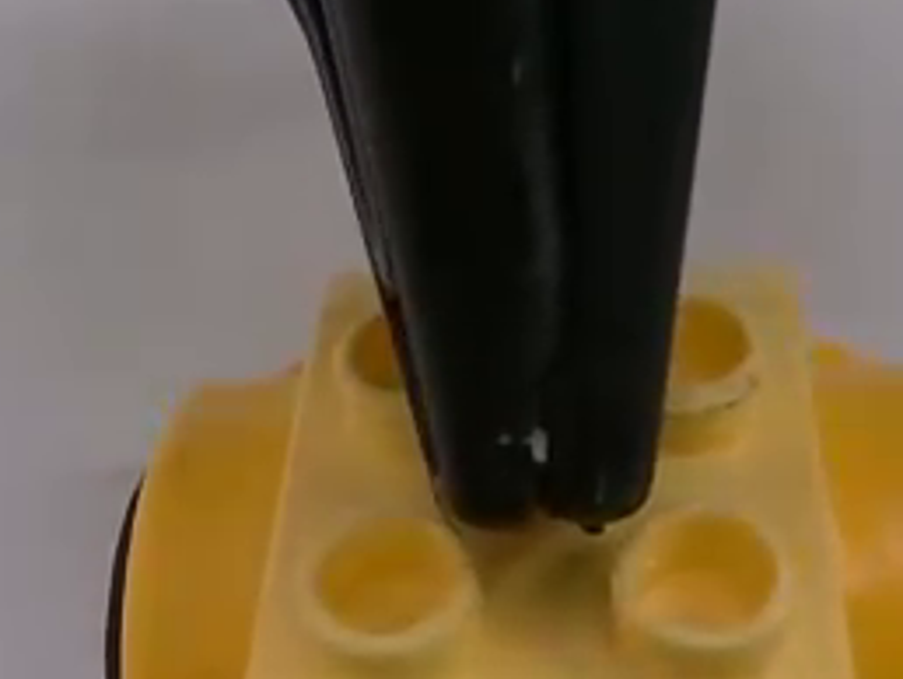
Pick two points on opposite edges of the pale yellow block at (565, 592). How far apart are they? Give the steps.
Actual size ≈ 3.3 cm
Endpoints: (261, 597), (842, 588)
Size in pixels = sqrt((842 - 261)^2 + (597 - 588)^2) = 581 px
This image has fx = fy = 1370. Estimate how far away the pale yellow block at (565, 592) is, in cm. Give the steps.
Distance = focal length * actual size / size in pixels = 1370 * 3.3 / 581 = 7.8 cm
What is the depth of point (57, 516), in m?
0.127
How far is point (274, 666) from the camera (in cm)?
7.5
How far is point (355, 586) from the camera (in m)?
0.077
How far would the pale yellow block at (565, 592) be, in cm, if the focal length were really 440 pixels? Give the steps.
Distance = focal length * actual size / size in pixels = 440 * 3.3 / 581 = 2.5 cm
